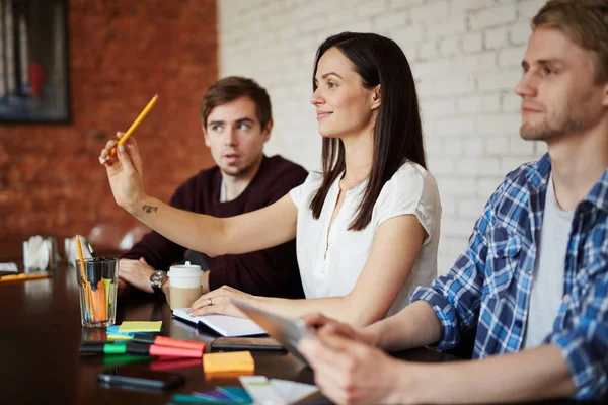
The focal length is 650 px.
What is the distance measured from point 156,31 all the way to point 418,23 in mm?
2305

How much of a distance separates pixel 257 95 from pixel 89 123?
2.32 metres

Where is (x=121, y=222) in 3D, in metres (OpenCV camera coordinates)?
(-1.31, 0.14, 4.61)

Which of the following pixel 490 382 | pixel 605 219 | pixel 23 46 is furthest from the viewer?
pixel 23 46

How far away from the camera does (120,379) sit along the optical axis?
1030 mm

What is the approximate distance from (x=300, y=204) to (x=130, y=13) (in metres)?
3.25

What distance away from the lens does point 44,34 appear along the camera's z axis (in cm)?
421

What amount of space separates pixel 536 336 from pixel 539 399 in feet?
1.08

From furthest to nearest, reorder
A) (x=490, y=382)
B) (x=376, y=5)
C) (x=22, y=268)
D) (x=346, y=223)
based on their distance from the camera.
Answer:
(x=376, y=5) → (x=22, y=268) → (x=346, y=223) → (x=490, y=382)

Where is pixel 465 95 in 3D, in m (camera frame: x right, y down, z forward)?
(0.71, -0.47, 2.82)

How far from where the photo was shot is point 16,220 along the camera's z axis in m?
4.24

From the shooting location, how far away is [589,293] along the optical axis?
3.38 feet

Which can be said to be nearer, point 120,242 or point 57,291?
point 57,291

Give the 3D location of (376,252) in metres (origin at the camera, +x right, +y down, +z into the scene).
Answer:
(0.16, 0.11, 1.47)

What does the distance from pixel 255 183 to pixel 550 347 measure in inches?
63.4

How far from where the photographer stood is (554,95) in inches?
45.6

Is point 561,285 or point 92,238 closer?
point 561,285

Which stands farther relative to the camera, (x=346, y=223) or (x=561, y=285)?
(x=346, y=223)

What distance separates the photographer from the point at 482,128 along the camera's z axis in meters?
2.74

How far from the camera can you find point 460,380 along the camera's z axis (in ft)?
2.95

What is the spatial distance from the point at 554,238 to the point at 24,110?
3795mm

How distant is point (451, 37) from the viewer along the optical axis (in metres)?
2.89

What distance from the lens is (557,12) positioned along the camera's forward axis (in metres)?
1.17
